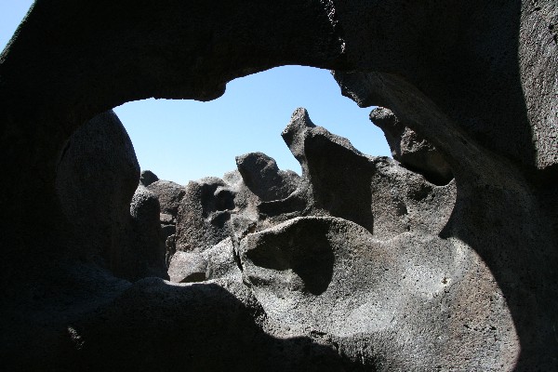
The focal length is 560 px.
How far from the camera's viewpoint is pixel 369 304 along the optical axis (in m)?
2.52

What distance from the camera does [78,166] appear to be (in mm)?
2473

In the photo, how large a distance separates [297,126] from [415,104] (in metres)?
2.03

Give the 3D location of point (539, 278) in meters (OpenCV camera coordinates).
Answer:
(0.91, 0.32, 1.96)

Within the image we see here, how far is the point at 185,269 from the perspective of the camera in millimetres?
4230

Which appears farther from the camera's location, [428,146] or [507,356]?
[428,146]

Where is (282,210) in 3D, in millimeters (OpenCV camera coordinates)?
(24, 183, 4148)

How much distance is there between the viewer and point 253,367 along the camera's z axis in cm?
201

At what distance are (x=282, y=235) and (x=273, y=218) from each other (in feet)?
4.53

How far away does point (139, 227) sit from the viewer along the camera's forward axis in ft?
9.65

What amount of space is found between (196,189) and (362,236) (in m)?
3.32

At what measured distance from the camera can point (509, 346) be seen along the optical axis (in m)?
2.06

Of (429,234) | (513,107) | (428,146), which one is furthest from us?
(428,146)

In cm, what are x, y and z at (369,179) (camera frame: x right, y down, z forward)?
(57, -4, 349)

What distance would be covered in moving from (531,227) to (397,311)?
729 millimetres

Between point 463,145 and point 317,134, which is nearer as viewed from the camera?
point 463,145

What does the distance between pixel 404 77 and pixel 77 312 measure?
1.34m

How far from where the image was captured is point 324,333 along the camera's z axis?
2268 mm

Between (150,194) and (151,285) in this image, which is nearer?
(151,285)

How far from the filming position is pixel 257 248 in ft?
9.34

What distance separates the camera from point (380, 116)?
3725 mm

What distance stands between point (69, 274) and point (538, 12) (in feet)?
6.07

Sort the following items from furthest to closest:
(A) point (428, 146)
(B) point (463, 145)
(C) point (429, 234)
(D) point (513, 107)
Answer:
(A) point (428, 146)
(C) point (429, 234)
(B) point (463, 145)
(D) point (513, 107)
